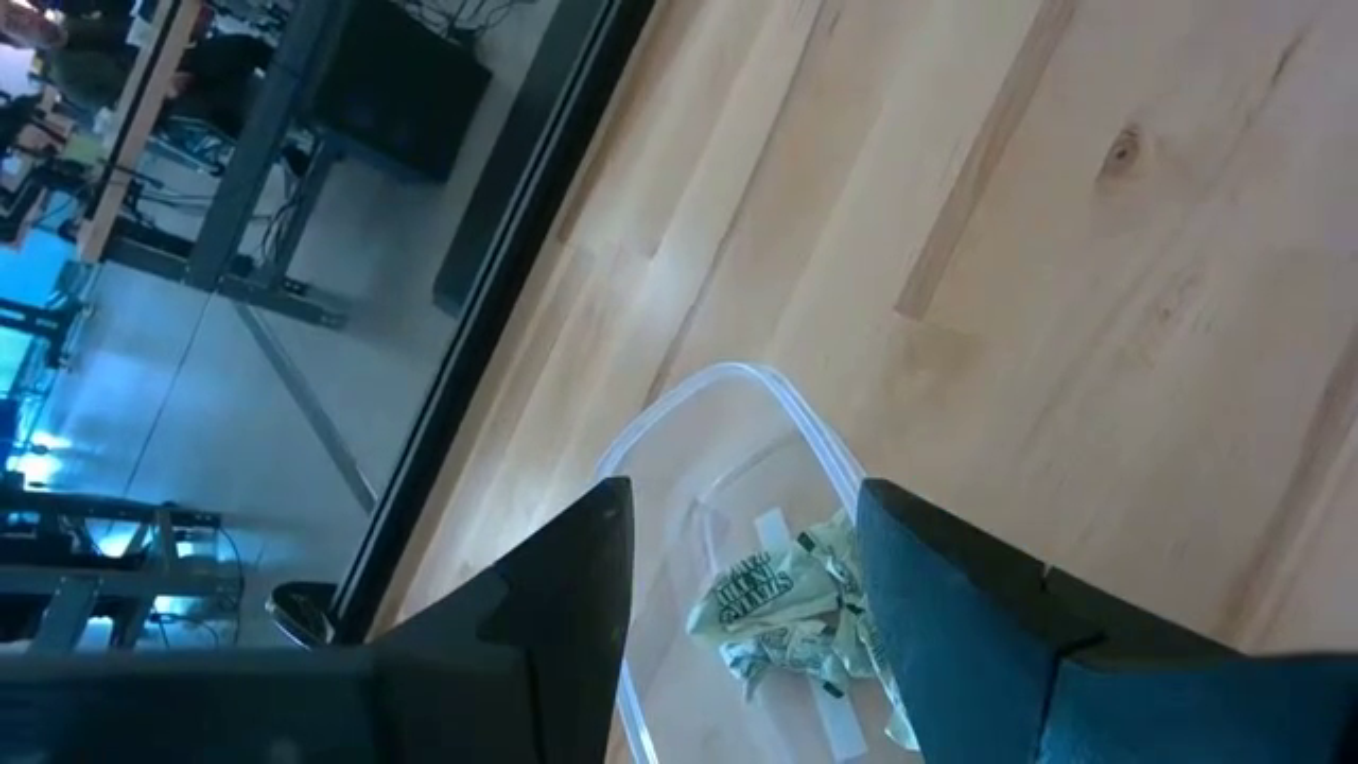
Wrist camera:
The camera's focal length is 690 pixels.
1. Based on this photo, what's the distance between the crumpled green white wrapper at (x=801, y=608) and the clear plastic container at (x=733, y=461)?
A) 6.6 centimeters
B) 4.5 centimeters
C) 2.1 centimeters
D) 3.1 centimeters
A
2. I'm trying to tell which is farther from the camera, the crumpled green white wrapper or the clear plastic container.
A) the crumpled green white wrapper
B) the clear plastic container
B
